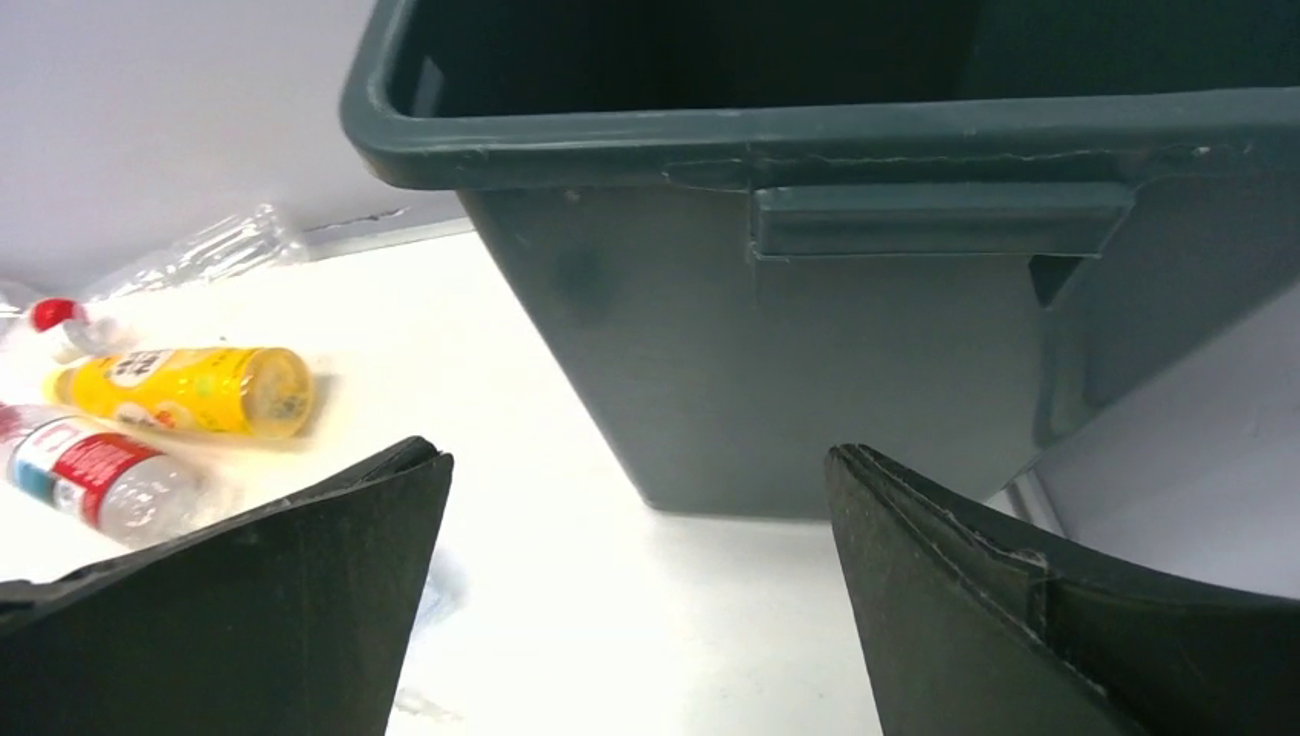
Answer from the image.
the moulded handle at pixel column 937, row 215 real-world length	7.4 centimeters.
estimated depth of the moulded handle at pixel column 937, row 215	13.7 centimeters.
